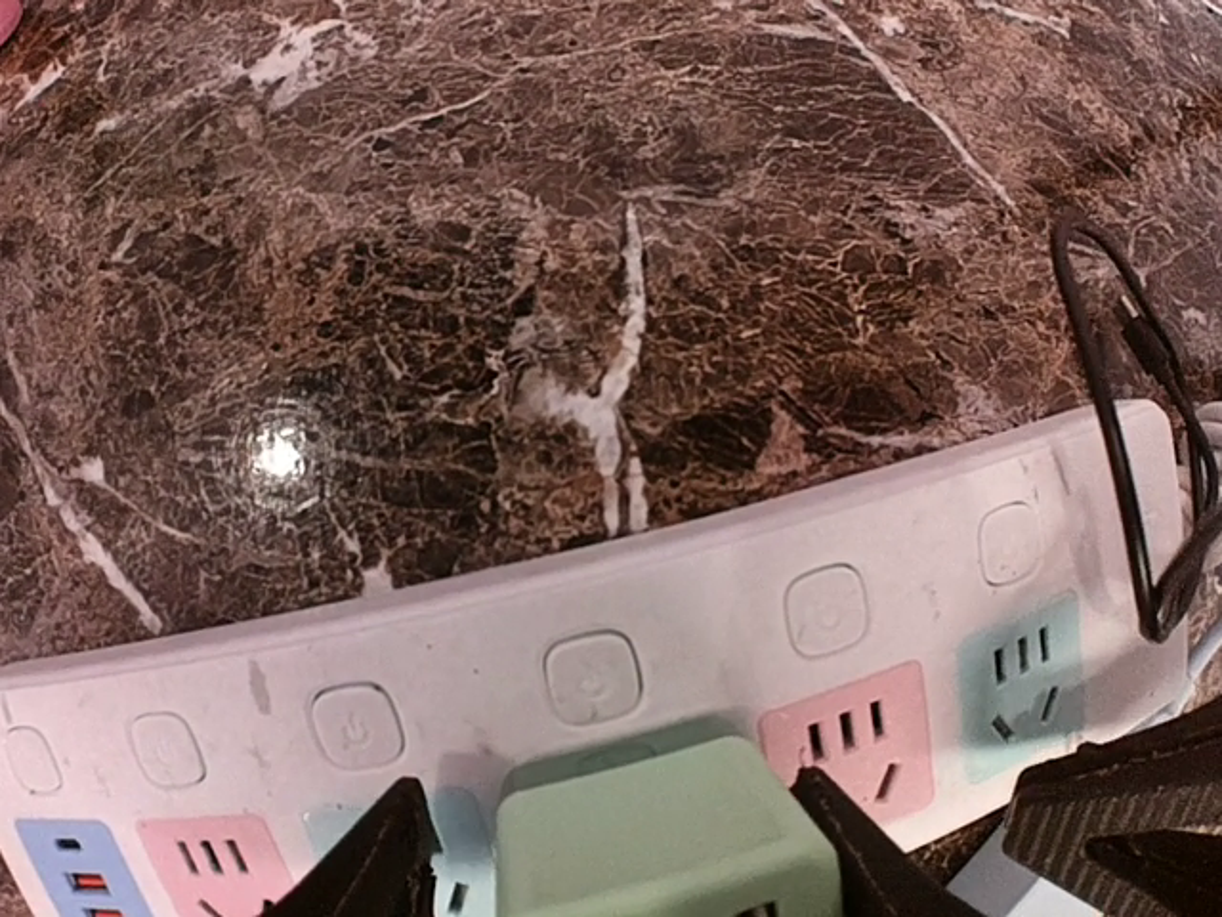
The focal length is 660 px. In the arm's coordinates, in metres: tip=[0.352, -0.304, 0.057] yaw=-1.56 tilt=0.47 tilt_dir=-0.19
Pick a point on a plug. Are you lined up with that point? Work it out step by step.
Plug: pixel (659, 841)
Spot straight below the gripper: (604, 783)
Offset right in the picture ≈ 0.003 m
Offset up in the picture ≈ 0.008 m, ignoring height (the point only appears below the landing spot because of the viewpoint)
Picture right, in the arm's axes = (cos(yaw), sin(yaw)) = (cos(-1.56), sin(-1.56)) = (0.011, -1.000)
Picture up, in the arm's axes = (-sin(yaw), cos(yaw)) = (1.000, 0.011)
Move = offset right · picture right + offset up · picture up = 0.003 · (0.011, -1.000) + 0.008 · (1.000, 0.011) = (0.008, -0.003) m
Target = tip + move = (0.352, -0.304) + (0.008, -0.003) = (0.360, -0.307) m
Distance to move = √(0.008² + (-0.003)²) = 0.009 m
Lined up (within 0.02 m)? 0.009 < 0.02, so yes
